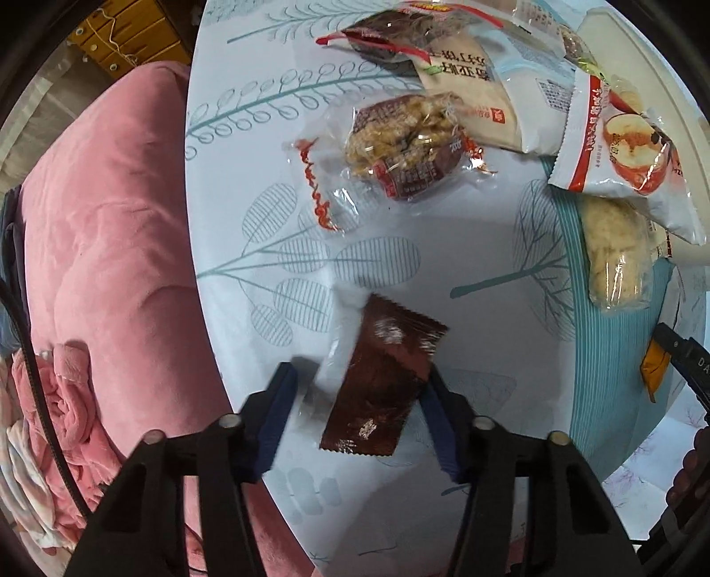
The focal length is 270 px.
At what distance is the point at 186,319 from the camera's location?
31.3cm

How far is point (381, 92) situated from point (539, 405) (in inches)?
8.03

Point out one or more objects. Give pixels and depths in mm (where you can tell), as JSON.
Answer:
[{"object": "nut cake", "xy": [400, 138], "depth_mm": 94}, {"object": "apple-print bag", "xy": [621, 151]}, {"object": "tree-print tablecloth", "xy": [249, 133], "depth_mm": 118}, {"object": "pink blanket", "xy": [111, 244]}, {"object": "dark red snack packet", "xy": [382, 382], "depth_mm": 103}]

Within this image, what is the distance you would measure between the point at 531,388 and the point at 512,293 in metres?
0.058

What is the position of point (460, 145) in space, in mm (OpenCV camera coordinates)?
(48, -70, 102)

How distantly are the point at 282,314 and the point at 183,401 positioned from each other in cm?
26.2

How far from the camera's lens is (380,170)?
10.1cm

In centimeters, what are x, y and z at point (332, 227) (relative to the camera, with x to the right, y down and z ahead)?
(-0.9, -3.1, 11.4)

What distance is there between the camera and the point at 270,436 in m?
0.080

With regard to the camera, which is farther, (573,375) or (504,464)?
(573,375)

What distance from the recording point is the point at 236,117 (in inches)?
4.63

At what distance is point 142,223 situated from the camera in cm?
26.8

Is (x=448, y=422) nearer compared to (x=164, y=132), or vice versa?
(x=448, y=422)

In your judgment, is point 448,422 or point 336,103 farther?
point 336,103

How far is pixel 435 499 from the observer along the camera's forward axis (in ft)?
0.426

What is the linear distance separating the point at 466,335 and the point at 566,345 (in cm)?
7.5

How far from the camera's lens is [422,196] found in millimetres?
122

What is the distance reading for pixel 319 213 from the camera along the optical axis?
0.390 ft
